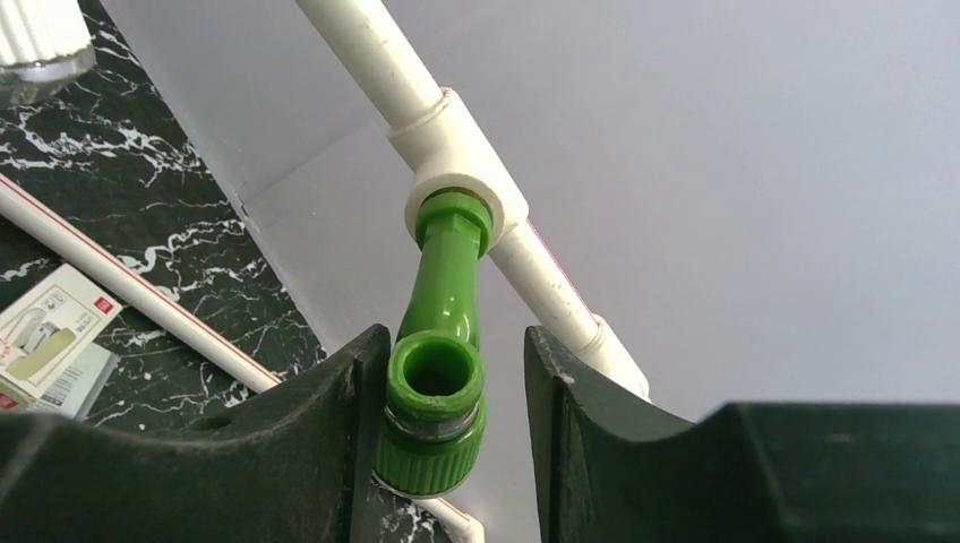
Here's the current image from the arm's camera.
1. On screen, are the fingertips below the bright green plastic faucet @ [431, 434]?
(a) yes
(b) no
b
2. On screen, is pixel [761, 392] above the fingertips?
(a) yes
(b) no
b
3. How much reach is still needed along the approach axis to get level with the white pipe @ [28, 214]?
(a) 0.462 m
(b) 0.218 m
b
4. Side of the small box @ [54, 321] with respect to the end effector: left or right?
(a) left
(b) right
a
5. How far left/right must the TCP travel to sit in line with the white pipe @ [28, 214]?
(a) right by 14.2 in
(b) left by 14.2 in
b
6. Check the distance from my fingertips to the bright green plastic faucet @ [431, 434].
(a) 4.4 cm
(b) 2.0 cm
a
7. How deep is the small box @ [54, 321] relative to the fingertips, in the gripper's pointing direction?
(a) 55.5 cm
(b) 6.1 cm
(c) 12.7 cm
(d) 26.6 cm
c
